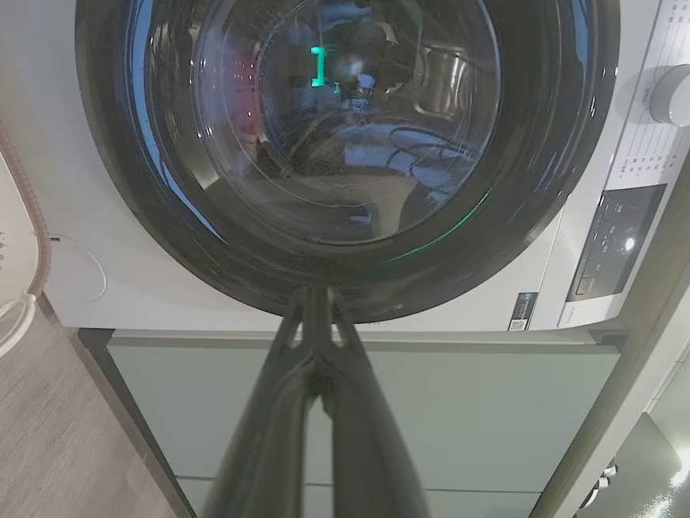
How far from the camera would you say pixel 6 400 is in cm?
50.9

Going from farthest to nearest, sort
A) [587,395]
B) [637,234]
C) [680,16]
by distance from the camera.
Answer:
[587,395], [637,234], [680,16]

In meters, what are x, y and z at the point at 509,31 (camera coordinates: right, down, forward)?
(0.147, -0.203, 0.343)

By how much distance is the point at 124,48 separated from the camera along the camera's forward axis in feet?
1.104

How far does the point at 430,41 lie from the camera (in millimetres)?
363

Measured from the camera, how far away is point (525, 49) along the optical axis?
34.7 cm

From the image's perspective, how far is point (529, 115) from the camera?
37.5cm

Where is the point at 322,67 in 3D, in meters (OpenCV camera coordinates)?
(-0.024, -0.195, 0.388)

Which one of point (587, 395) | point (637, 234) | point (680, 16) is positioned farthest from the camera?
point (587, 395)

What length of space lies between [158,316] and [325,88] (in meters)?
0.391

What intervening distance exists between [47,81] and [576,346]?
0.734 meters

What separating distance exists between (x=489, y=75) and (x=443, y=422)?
0.527 meters

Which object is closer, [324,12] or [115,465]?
[324,12]

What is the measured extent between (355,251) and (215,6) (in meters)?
0.287

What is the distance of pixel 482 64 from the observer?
36.5cm

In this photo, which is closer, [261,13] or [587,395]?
[261,13]

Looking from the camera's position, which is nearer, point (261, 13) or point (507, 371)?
point (261, 13)

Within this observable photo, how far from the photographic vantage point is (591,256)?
18.69 inches

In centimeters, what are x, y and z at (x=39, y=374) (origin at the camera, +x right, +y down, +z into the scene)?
(-47.4, 18.1, 56.7)

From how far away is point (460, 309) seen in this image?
1.650 ft

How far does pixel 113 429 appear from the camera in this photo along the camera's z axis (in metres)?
0.757

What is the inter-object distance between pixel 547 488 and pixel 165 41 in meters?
1.004

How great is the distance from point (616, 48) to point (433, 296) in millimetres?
291
